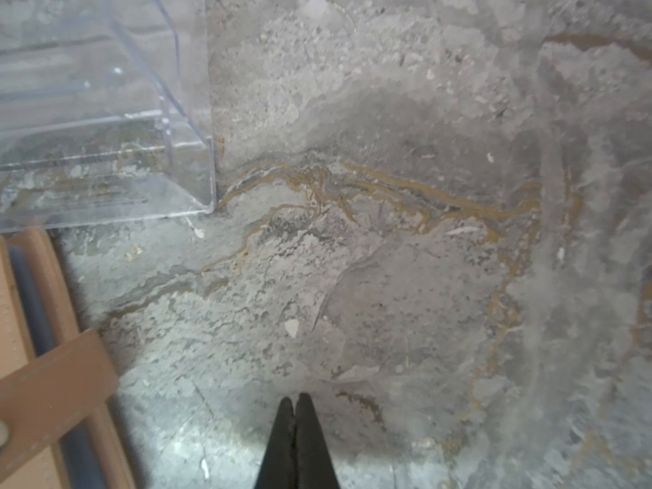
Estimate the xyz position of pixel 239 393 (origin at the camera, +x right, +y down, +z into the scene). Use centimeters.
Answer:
(-3.3, 5.1, 11.0)

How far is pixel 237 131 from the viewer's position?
0.110m

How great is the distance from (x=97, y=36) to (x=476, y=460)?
203mm

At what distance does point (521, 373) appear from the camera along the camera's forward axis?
11.1cm

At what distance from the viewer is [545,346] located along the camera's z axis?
11.1 cm

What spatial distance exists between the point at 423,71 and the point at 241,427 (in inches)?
5.41

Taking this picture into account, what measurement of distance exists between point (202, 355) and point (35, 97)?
0.385ft

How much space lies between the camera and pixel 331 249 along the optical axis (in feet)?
0.362

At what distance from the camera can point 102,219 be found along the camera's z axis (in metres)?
0.110

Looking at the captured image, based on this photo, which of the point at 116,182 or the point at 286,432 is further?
the point at 116,182

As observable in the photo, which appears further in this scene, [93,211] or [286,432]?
[93,211]

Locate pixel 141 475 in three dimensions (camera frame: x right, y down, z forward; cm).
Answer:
(-7.1, 8.3, 11.0)

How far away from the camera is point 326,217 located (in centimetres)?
11.0

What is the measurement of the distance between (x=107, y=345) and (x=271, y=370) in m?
0.065

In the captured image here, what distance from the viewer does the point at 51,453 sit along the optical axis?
90mm

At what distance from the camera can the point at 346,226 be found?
0.110 metres

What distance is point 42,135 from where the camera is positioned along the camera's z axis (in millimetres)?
109

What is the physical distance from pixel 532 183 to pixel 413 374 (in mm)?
74

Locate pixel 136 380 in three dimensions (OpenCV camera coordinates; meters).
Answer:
(-0.073, 0.049, 0.110)

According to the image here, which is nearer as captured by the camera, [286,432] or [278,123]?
[286,432]

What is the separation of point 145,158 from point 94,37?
0.050 m
